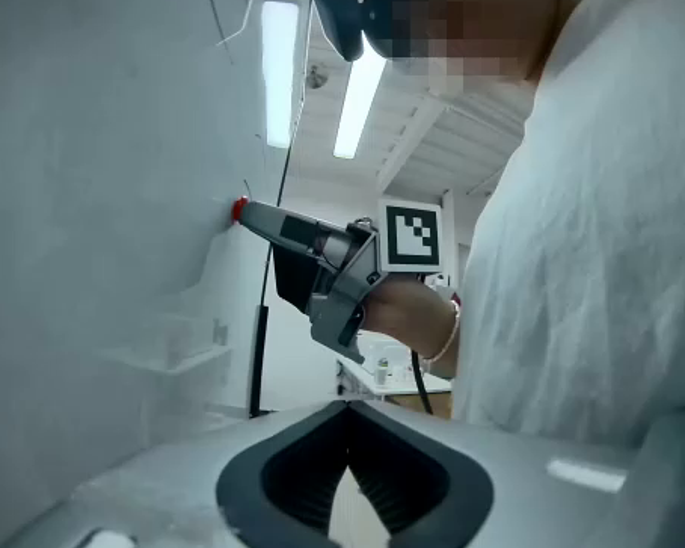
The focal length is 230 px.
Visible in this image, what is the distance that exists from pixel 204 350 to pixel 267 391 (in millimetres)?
2096

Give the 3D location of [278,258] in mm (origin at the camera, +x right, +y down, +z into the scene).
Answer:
(-70, -17, 242)

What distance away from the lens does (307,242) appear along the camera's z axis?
0.189 meters

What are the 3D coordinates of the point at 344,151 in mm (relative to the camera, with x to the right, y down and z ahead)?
(21, -974, 1691)

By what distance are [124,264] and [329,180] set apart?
2.788m

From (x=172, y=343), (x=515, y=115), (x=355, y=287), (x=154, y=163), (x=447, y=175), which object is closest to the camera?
(x=154, y=163)

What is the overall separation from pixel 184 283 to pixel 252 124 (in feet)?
0.576

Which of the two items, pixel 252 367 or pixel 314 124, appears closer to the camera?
pixel 252 367

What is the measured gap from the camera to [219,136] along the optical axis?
0.436ft

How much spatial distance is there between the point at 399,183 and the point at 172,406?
2871 mm

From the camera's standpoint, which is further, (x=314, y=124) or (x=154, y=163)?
(x=314, y=124)

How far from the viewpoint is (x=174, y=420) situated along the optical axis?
4.28 inches

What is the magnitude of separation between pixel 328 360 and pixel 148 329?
2214 mm

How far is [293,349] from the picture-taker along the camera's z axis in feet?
6.769

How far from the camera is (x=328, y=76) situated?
1380 millimetres

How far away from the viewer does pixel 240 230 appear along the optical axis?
0.793 feet

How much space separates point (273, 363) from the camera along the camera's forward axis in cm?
197.8

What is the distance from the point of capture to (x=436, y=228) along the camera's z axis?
19.3 centimetres

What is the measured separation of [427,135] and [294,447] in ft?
7.879

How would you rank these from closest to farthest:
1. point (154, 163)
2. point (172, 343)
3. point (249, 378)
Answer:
point (154, 163) → point (172, 343) → point (249, 378)

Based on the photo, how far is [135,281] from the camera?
0.075 m

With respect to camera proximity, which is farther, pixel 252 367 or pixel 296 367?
pixel 296 367

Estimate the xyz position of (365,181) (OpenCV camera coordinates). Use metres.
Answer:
(0.282, -1.104, 2.618)
